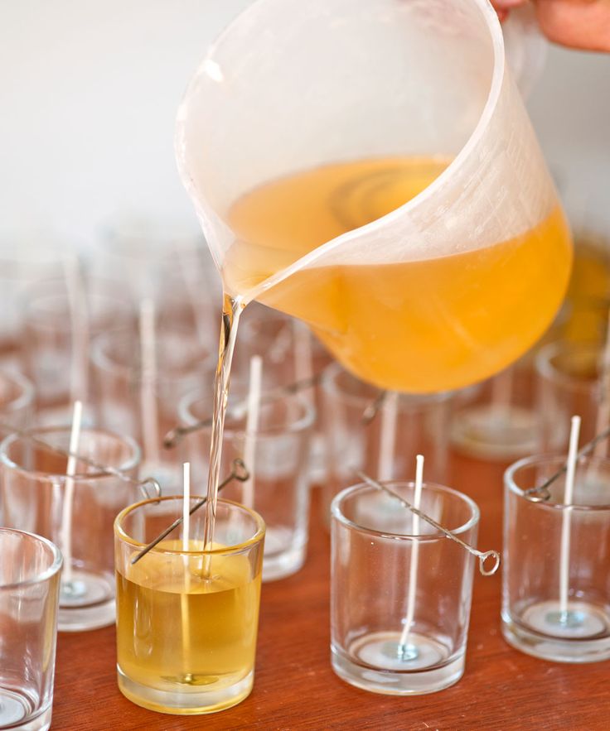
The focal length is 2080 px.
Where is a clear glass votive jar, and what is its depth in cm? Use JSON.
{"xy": [187, 606], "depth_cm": 75.0}
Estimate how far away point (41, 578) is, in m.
0.727
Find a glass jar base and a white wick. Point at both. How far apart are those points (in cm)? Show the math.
Glass jar base: pixel (185, 699), depth ≈ 76.4 cm
White wick: pixel (186, 566), depth ≈ 75.2 cm
Offset in the image plane ≈ 5.0 cm
Depth offset = 76.4 - 75.2 = 1.2 cm
Distance = √(offset in the image plane² + depth offset²) = √(5.0² + 1.2²) = 5.1 cm
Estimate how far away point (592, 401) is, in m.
0.960
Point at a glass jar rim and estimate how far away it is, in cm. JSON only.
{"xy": [180, 551], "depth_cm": 74.6}
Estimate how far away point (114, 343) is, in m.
1.014
